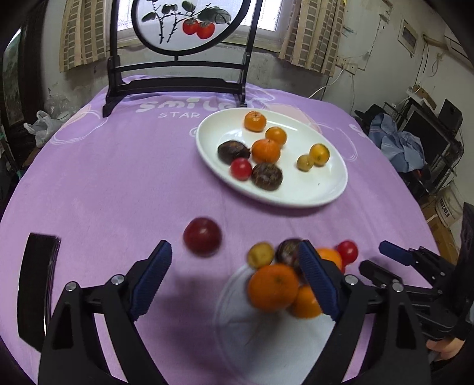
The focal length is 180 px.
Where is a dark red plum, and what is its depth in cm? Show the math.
Position in the image: (202, 235)
Endpoints: (186, 227), (219, 246)
Span in the image = √((219 - 186)² + (246 - 227)²) = 38 px
True span ≈ 3.6 cm
Distance = focal length × true span / span in the image = 180 × 3.6 / 38 = 17.1 cm
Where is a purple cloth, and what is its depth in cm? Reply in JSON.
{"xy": [118, 177], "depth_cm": 21.8}
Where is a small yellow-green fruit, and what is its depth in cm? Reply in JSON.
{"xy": [304, 163], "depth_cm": 27.3}
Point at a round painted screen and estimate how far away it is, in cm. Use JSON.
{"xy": [181, 83], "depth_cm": 38.0}
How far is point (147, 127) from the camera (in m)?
0.299
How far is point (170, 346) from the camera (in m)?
0.112
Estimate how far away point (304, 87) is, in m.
0.952
